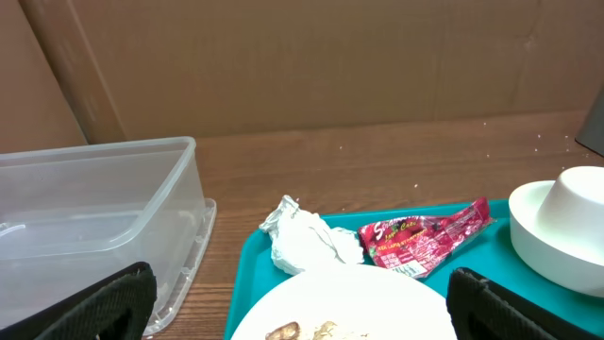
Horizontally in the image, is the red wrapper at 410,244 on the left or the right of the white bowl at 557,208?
Left
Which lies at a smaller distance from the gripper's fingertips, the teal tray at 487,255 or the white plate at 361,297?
The white plate
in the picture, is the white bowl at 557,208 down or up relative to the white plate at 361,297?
Up
